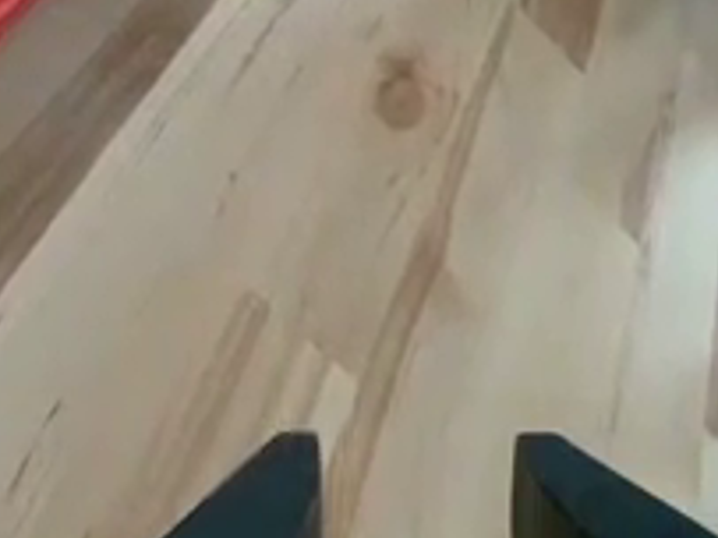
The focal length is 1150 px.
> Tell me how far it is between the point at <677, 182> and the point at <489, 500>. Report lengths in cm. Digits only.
21.2
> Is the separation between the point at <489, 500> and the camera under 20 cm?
nope
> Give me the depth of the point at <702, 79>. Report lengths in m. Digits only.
0.540
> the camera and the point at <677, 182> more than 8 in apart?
yep
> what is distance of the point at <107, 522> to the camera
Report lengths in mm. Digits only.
235
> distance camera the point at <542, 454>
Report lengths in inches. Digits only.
4.0
